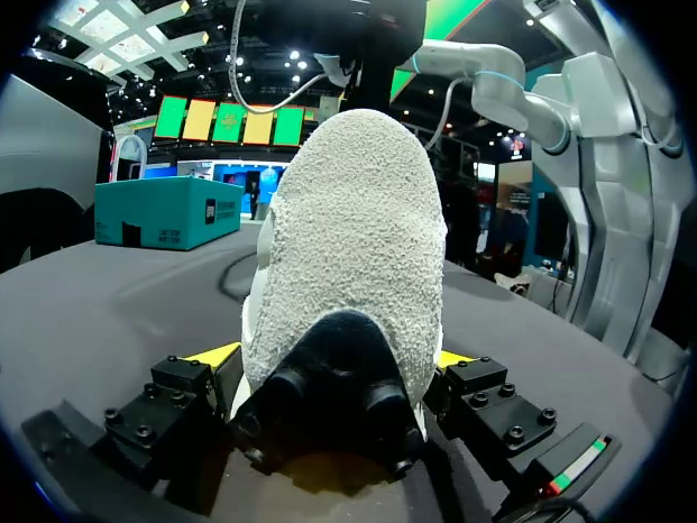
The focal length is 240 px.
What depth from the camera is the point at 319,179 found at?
0.243 feet

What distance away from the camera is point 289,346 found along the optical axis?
0.064m

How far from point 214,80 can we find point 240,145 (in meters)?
2.062

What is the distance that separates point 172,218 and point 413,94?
5.897 meters

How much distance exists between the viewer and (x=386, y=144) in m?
0.075

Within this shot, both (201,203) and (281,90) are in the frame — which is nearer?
(201,203)

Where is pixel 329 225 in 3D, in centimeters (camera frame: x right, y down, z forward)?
(-0.6, -1.1, 7.1)

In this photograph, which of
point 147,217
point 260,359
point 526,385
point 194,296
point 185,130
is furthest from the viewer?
point 185,130

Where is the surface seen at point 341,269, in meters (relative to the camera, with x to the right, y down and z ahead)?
(-0.002, 0.002, 0.068)

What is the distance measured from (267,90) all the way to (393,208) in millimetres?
6343

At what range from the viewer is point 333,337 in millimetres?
60

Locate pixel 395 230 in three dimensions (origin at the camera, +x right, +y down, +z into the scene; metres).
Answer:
(0.014, -0.009, 0.071)

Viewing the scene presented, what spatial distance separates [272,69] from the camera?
162.15 inches

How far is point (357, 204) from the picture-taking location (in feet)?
0.236

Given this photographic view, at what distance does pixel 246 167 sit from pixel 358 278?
5.676 metres

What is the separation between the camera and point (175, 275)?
0.822ft

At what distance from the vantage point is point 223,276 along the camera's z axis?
0.914 ft

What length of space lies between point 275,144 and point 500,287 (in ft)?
19.037

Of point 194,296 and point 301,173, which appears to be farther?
point 194,296

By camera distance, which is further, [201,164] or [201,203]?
[201,164]

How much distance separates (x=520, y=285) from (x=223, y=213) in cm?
218.7

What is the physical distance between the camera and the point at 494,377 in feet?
0.209

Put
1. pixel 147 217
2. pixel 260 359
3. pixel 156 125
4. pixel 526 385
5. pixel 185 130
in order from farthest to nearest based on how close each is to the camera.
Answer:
pixel 185 130
pixel 156 125
pixel 147 217
pixel 526 385
pixel 260 359
